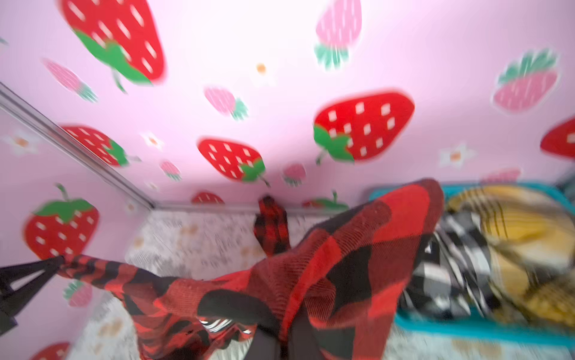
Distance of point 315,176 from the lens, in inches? 21.2 in
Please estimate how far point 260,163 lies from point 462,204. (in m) 0.471 m
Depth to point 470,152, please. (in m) 0.393 m
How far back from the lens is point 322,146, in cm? 45.4 cm
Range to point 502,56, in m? 0.269 m
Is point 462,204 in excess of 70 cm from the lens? no
